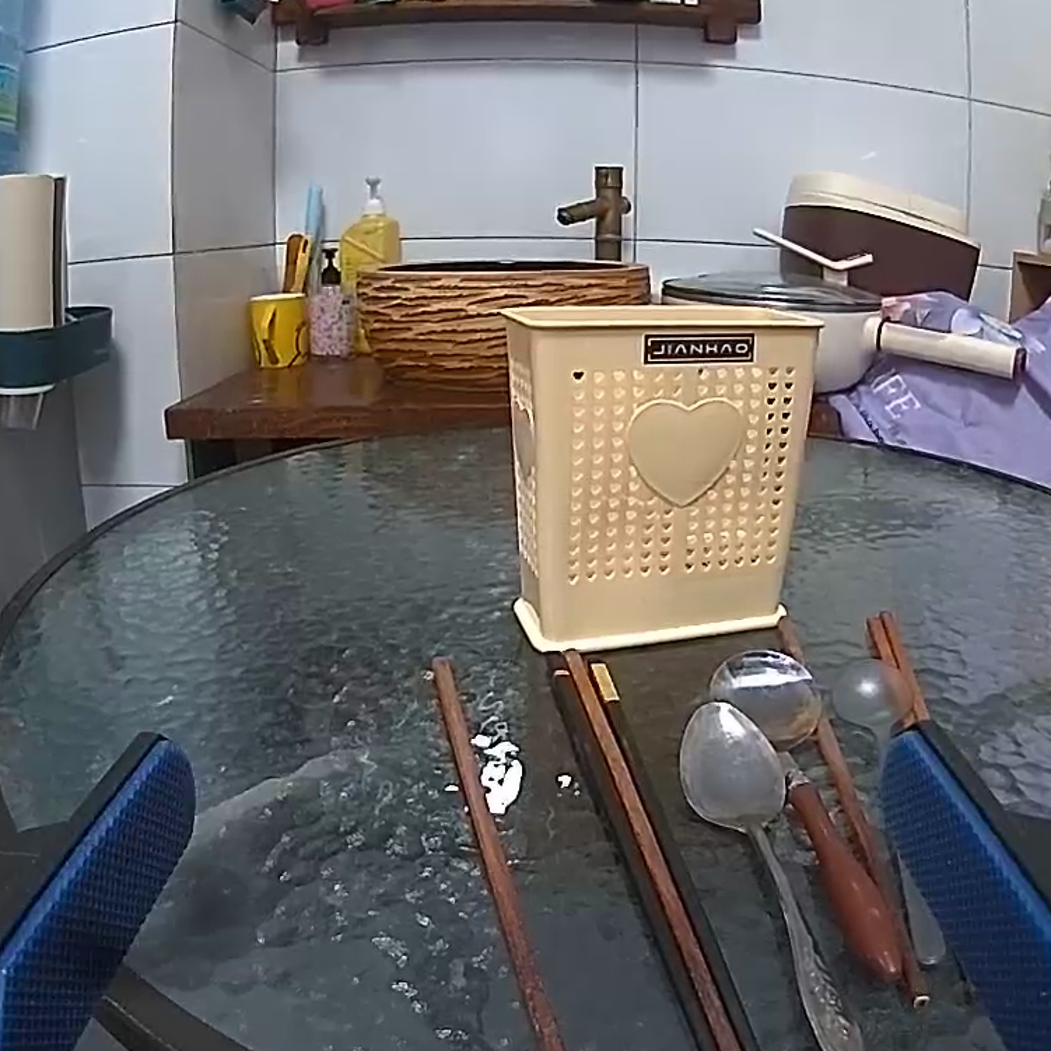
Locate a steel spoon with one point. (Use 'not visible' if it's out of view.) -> [739, 785]
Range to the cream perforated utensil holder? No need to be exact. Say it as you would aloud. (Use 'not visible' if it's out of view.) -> thirty-nine centimetres
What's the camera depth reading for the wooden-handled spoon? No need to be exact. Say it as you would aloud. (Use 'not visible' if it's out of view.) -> thirty-three centimetres
